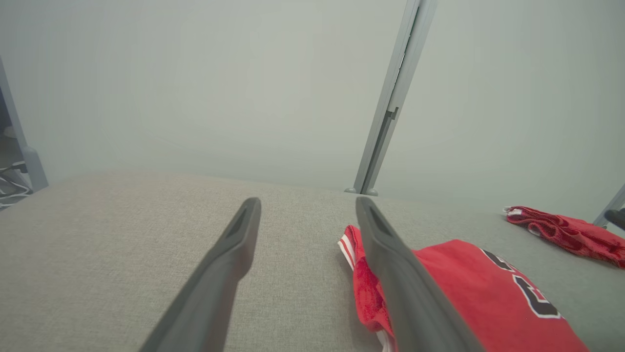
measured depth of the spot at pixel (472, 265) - 21.9 centimetres
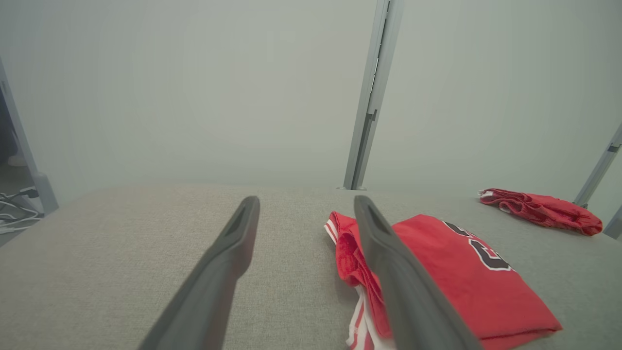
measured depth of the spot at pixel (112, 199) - 38.0 centimetres
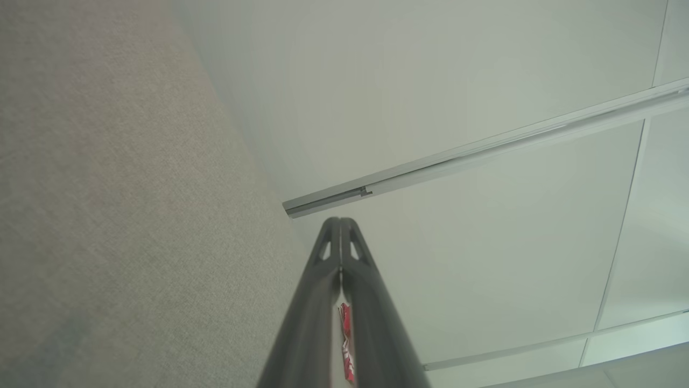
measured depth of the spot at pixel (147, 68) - 23.2 centimetres
